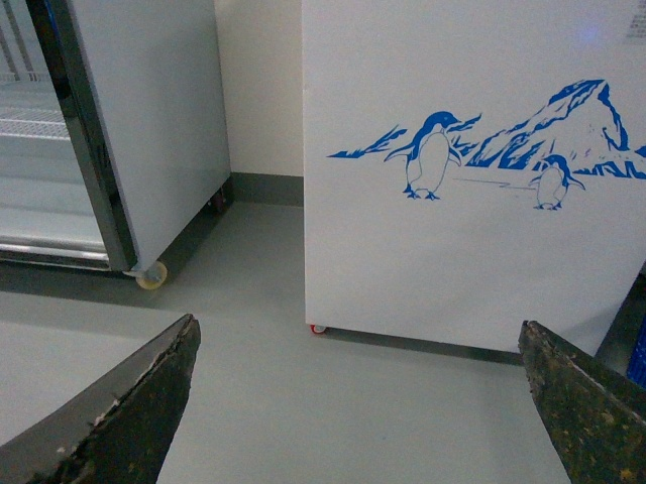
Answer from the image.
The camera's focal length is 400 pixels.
sensor-to-pixel <572, 434> distance	0.08 metres
d(pixel <608, 230>, pixel <350, 168>)	0.36 metres
depth reading for pixel <348, 393>	0.72 metres
